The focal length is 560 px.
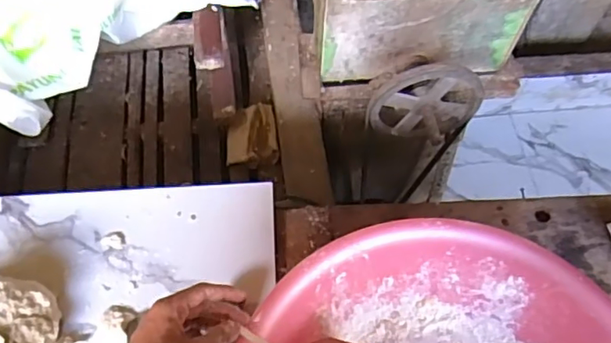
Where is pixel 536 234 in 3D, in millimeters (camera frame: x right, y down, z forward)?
(306, 84, 735)

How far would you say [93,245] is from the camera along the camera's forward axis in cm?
70.2

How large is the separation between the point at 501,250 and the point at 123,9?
0.850 metres

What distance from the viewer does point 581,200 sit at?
761mm

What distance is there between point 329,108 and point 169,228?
1.500 feet

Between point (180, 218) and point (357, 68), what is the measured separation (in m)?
0.474

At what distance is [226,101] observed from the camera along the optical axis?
1231mm

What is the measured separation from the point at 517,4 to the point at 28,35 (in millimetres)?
884

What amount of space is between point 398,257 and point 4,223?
0.503 meters

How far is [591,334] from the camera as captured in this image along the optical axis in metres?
0.563

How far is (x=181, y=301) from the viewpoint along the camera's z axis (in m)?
0.496

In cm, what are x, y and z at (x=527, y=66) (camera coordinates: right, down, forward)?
(67.9, -32.2, 170.9)

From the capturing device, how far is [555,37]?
193.8 centimetres

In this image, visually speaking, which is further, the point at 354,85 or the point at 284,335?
the point at 354,85

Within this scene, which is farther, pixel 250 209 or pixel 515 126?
pixel 515 126

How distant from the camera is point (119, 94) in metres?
1.312

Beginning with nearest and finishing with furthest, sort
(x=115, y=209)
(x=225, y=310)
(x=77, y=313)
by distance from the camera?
1. (x=225, y=310)
2. (x=77, y=313)
3. (x=115, y=209)

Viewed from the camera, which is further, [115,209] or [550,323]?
[115,209]

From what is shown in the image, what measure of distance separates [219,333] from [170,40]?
88.4 centimetres

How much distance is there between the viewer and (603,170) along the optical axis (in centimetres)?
177.0

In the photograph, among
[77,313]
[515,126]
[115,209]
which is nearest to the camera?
[77,313]

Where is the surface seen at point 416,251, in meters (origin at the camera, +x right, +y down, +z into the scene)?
(0.121, 0.088, 0.605)

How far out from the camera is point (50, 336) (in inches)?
24.53
